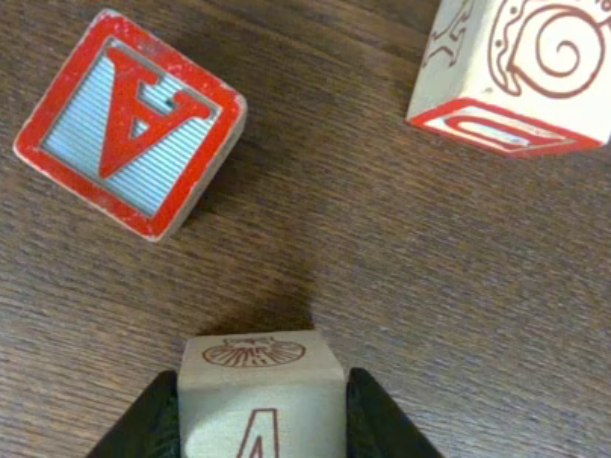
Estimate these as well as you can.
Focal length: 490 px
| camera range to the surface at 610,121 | 0.10 metres |
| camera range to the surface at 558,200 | 0.13 metres |
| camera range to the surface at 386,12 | 0.12 metres |
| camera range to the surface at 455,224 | 0.13 metres |
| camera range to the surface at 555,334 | 0.13 metres |
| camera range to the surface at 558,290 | 0.13 metres |
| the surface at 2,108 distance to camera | 0.11 metres |
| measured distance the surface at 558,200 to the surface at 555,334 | 0.03 metres |
